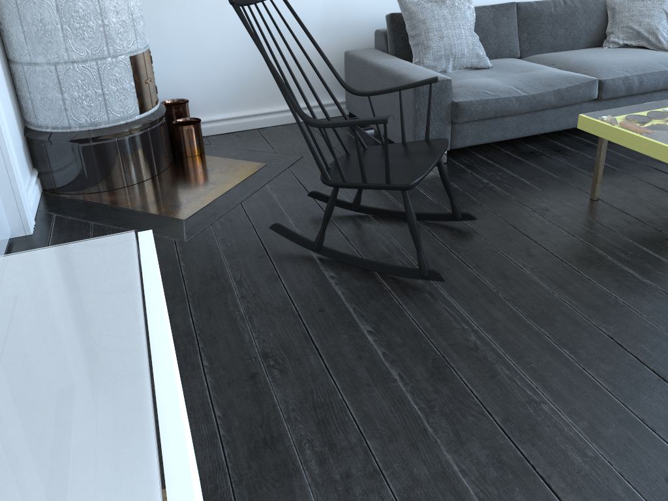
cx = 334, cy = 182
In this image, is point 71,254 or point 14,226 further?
point 71,254

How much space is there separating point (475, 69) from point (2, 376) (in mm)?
8436

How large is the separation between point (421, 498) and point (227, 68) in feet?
9.67

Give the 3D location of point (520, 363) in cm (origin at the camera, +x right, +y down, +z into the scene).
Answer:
(56, 54, 171)

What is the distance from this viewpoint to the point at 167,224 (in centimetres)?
265

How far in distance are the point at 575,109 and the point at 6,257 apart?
29.4ft

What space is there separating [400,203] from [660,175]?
53.3 inches

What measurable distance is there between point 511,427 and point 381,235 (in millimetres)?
1087

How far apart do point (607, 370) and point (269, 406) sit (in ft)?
3.20

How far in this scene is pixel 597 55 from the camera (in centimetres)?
376

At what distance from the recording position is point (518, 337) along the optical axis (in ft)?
5.95

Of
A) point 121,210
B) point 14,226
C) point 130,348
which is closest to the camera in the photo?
point 14,226

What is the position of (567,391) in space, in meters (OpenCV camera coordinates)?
(0.65, 0.58, 1.60)

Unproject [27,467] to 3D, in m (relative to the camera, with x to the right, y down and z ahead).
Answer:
(-4.31, 4.01, 8.07)

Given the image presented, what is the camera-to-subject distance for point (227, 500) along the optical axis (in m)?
1.33

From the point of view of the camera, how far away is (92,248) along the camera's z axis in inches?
379

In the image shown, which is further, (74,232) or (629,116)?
(629,116)

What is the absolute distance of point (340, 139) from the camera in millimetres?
2442

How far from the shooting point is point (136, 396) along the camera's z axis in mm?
8916

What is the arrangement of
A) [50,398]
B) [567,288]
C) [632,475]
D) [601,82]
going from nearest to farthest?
[632,475] → [567,288] → [601,82] → [50,398]

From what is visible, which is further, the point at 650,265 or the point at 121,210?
the point at 121,210

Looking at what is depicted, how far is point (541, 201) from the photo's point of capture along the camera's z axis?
2.70 meters

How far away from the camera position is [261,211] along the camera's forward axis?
8.97ft
